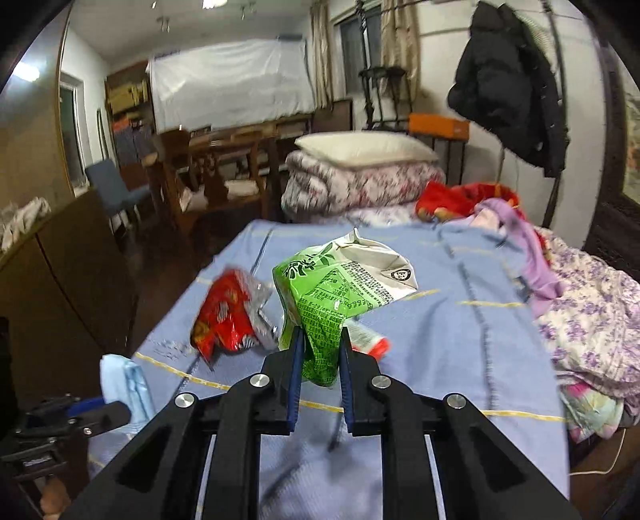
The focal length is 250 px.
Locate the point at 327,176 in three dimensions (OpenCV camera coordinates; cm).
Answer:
(2.3, -39.3, 95.3)

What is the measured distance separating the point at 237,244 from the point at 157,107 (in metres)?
2.84

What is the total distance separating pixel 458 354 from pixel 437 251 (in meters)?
0.20

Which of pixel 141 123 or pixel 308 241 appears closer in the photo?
pixel 308 241

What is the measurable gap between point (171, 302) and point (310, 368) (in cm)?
124.4

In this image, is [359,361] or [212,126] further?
[212,126]

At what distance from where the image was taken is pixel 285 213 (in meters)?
1.32

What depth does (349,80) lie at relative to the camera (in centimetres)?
211.6

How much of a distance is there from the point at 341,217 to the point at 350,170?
0.21 metres

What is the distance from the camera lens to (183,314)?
298 mm

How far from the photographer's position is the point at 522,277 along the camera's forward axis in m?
0.39

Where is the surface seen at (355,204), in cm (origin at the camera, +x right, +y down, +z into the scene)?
(14.0, -28.0, 97.2)

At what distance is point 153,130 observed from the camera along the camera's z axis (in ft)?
6.86

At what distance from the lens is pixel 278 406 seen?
7.0 cm

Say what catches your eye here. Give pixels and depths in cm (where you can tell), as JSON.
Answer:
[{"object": "black coat", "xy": [511, 92]}, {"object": "pillow", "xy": [363, 148], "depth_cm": 101.4}, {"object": "red snack bag", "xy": [224, 320], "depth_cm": 23.0}]

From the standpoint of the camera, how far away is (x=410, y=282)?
12.8cm

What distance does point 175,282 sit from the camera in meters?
1.24

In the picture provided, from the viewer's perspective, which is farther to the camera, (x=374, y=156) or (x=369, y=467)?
(x=374, y=156)
